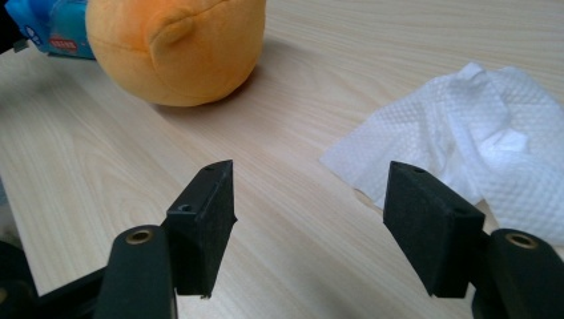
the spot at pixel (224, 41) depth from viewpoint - 20 cm
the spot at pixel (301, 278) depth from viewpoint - 15 cm
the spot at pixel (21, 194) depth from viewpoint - 24 cm
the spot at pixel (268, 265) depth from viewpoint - 16 cm
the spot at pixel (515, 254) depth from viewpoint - 6 cm
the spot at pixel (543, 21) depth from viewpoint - 22 cm
